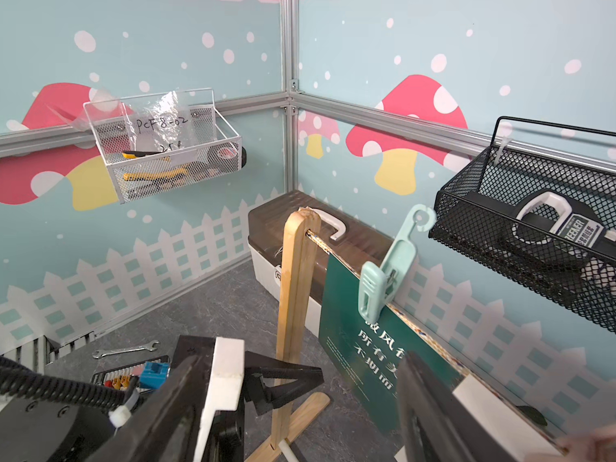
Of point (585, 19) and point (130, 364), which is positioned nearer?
point (585, 19)

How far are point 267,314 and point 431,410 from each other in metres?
0.648

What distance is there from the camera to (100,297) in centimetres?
67.0

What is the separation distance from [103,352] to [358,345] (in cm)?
62.5

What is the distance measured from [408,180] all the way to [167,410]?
0.618 metres

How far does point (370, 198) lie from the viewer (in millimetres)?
710

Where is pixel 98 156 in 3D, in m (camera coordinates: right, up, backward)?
(-0.437, 0.145, -0.545)

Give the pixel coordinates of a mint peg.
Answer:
[385, 272]

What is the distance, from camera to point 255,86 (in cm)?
71.0

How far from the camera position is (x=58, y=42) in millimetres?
441

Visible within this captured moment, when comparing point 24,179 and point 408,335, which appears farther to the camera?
point 24,179

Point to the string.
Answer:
(419,331)

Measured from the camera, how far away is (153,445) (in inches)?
2.57

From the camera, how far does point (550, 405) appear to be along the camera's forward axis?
0.548m

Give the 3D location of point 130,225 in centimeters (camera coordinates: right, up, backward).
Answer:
(-43.3, 1.4, -64.6)

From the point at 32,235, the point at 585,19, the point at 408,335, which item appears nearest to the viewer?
the point at 408,335

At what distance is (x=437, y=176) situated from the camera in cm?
56.3

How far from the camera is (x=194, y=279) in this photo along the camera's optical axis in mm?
840

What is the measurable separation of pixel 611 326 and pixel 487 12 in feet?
1.384
